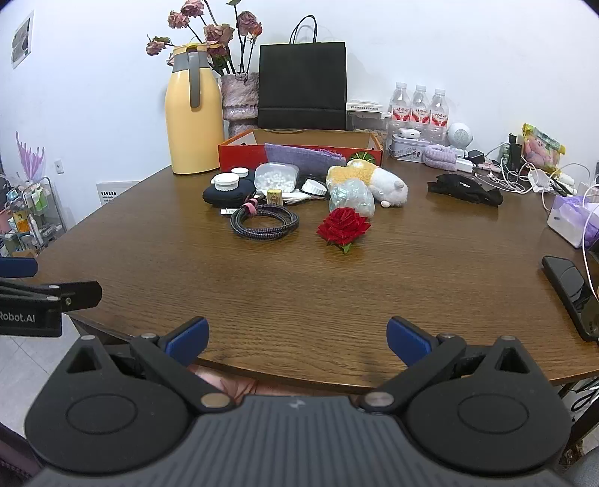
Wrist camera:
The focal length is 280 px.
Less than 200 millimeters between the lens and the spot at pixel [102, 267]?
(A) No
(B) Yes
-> (A) No
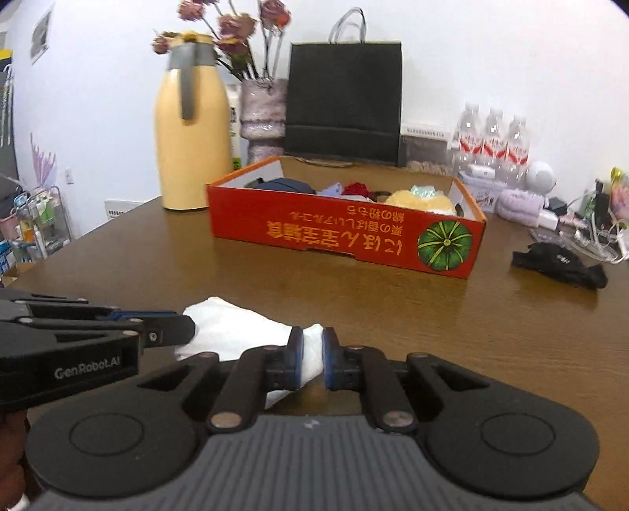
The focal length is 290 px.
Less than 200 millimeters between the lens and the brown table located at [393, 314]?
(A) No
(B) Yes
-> (A) No
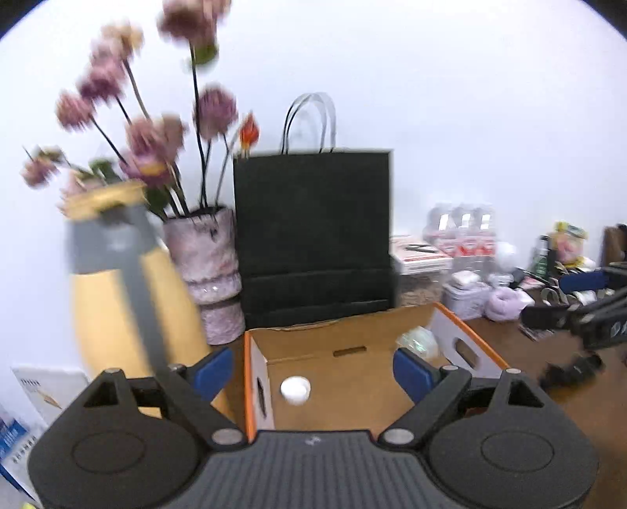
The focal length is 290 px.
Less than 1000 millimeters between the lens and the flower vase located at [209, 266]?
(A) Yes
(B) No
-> (A) Yes
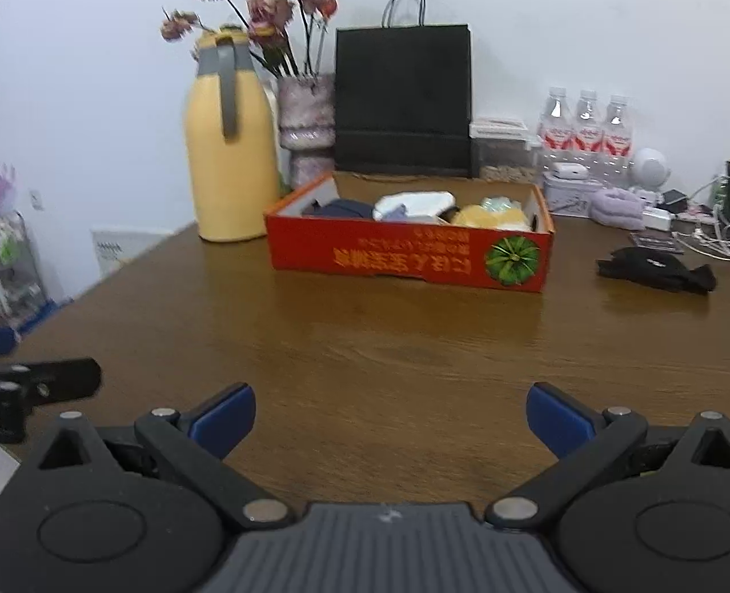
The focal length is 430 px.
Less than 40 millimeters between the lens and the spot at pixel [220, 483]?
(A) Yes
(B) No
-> (B) No
